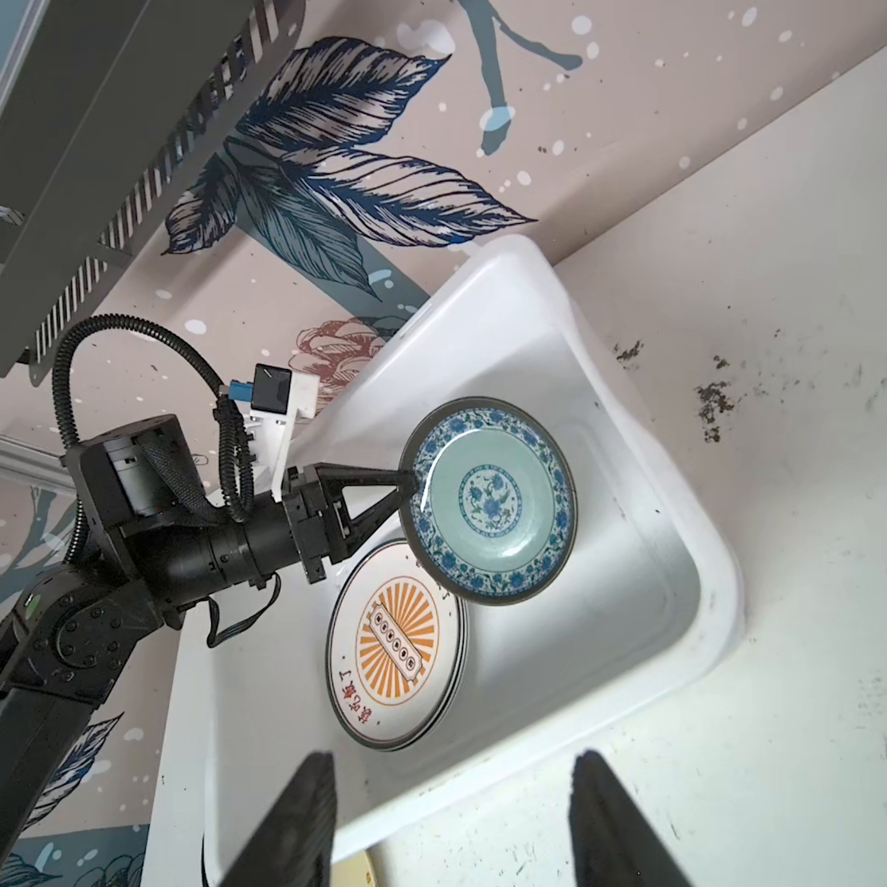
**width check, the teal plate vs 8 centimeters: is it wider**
yes

